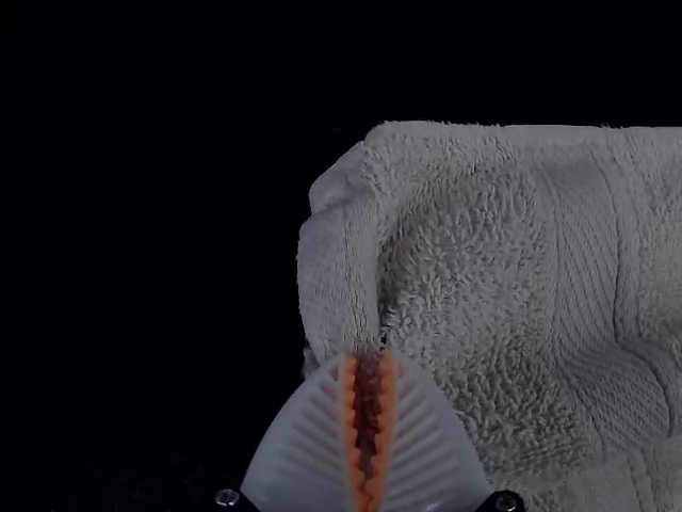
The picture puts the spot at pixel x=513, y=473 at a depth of 14.5 centimeters.
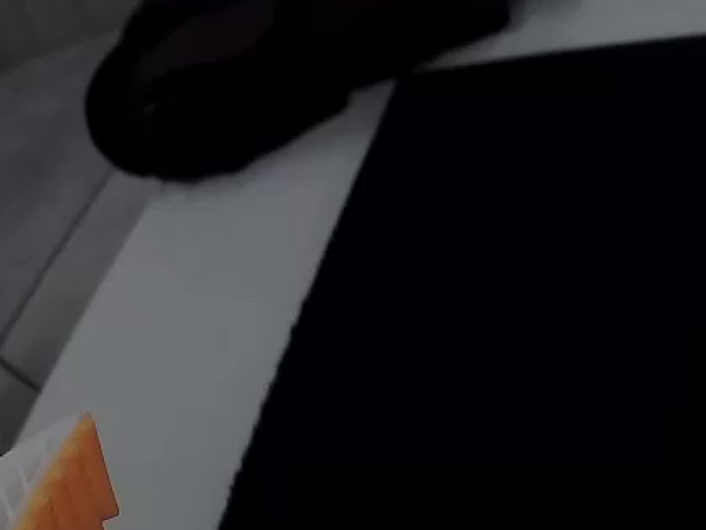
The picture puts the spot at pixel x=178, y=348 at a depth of 60.3 centimeters.
